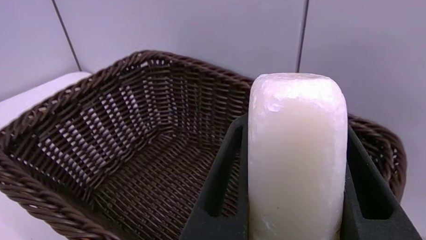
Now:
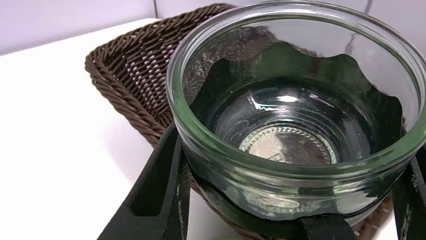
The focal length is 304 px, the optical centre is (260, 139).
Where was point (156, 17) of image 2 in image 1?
[79, 70]
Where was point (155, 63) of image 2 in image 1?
[77, 132]
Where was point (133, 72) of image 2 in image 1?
[50, 150]
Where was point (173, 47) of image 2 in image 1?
[96, 110]
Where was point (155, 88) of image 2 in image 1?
[84, 160]
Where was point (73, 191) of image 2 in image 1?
out of view
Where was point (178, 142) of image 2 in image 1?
on the gripper
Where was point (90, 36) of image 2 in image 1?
[0, 107]
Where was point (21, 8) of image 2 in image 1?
out of view
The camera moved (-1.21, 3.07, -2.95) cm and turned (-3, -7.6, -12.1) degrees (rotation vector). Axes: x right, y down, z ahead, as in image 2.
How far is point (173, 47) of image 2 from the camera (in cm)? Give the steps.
Match in image 1: (96, 110)
Lens distortion: small
With the camera's turn undone = (96, 110) rotated by (3, 7.6, 12.1) degrees = (154, 68)
Shift in y = 68 - 47 = 21 px
Pixels from centre = 68 - 139 = -71 px
Depth = (focal length * move down - pixels from centre * move ahead) / shift = (304 * 3.07 - (-71) * (-2.95)) / 21 = (933.28 - 209.45) / 21 = 723.83 / 21 = 34.5 cm
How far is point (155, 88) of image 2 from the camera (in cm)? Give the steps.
Match in image 1: (84, 160)
Lens distortion: small
With the camera's turn undone = (84, 160) rotated by (3, 7.6, 12.1) degrees = (135, 112)
Shift in y = 112 - 88 = 24 px
Pixels from centre = 112 - 139 = -27 px
Depth = (focal length * move down - pixels from centre * move ahead) / shift = (304 * 3.07 - (-27) * (-2.95)) / 24 = (933.28 - 79.65) / 24 = 853.63 / 24 = 35.6 cm
